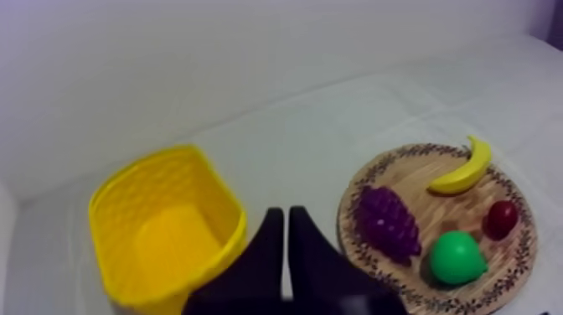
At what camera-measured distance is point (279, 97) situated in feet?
2.387

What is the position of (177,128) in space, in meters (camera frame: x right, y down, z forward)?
(-0.222, -0.067, 0.667)

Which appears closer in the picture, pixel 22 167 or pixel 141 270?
pixel 141 270

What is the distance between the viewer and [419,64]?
0.805m

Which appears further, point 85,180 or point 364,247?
point 85,180

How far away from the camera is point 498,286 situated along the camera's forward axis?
1.134ft

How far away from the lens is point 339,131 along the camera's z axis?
64.4 cm

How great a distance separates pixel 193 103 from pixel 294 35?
0.256 m

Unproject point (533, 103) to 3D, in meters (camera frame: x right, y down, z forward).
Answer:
(0.637, -0.143, 0.626)

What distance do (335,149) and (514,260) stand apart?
0.377 metres

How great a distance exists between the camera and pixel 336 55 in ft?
2.345

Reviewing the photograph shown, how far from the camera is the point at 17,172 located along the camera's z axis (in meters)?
0.548

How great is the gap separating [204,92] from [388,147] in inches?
15.09

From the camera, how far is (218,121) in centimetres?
69.8

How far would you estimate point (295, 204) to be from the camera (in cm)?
52.3

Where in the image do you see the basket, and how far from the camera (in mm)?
(163, 235), 488 mm

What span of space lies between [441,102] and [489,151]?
0.218 meters
